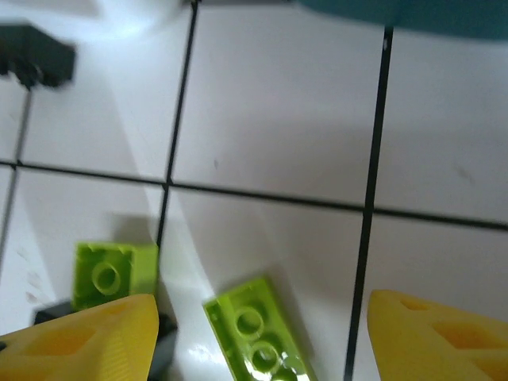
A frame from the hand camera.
- lateral move to align with the green brick: 6.7 centimetres to the left
- forward gap from fingertips along the gripper's axis to the green brick: 4.5 centimetres
- tool tip to the green plate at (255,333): 4.8 centimetres
